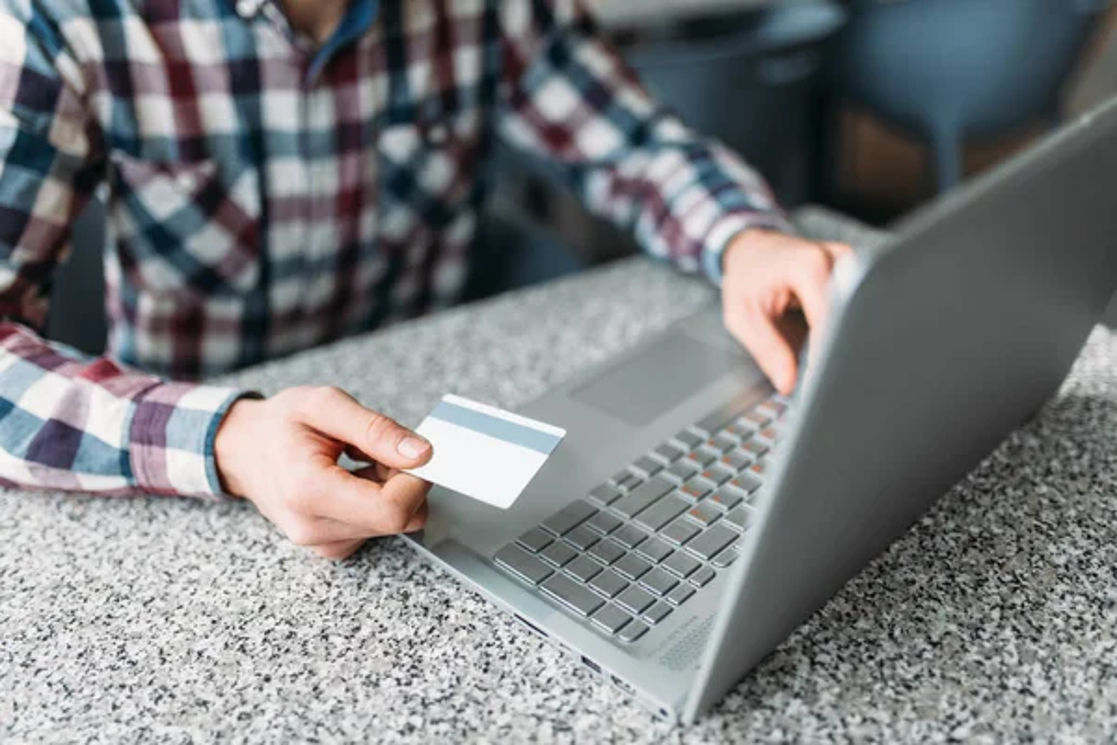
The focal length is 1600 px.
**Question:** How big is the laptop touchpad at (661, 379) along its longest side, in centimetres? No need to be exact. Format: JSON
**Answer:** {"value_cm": 12}

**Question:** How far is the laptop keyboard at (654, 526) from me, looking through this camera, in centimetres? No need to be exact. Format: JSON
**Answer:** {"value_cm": 92}

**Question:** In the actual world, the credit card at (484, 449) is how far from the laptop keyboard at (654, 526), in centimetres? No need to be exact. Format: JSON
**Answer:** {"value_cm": 11}

